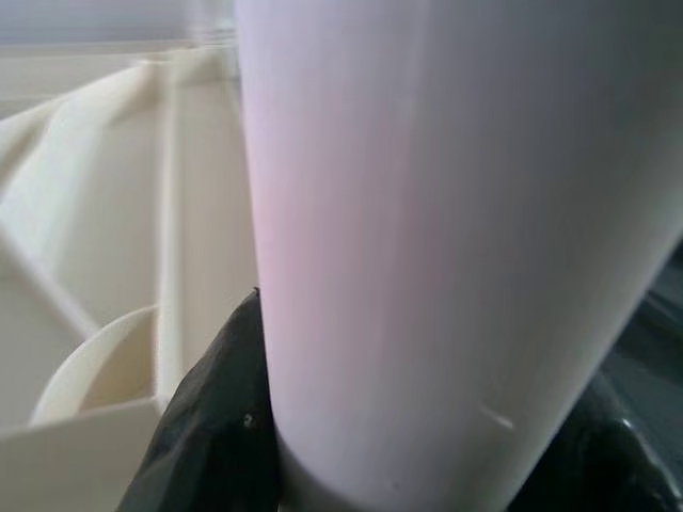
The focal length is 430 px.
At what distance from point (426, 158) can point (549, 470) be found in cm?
4.6

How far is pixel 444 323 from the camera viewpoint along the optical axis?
4.9 cm

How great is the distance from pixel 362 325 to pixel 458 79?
0.029 meters

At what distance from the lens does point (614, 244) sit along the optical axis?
1.80 inches

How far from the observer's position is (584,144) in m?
0.040

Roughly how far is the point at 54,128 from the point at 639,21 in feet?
0.978

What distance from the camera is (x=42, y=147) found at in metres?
0.232

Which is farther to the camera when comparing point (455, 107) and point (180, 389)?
point (180, 389)

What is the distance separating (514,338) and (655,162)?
0.91 inches

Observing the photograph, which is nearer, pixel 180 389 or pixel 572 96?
pixel 572 96

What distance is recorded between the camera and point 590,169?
41 millimetres

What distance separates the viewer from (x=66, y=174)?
219 mm

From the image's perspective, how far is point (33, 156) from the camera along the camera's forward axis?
22.2cm

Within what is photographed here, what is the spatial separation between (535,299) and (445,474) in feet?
0.083

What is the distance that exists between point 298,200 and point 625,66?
0.035 m

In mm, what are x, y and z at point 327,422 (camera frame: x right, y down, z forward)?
(-2, 22, 54)

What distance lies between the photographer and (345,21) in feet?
0.134

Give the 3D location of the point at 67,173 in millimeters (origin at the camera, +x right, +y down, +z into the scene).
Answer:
(-141, -40, 220)

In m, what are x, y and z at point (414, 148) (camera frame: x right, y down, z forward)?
(0.007, -0.010, 0.042)

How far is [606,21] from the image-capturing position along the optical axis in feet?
0.117

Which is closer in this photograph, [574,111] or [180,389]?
[574,111]
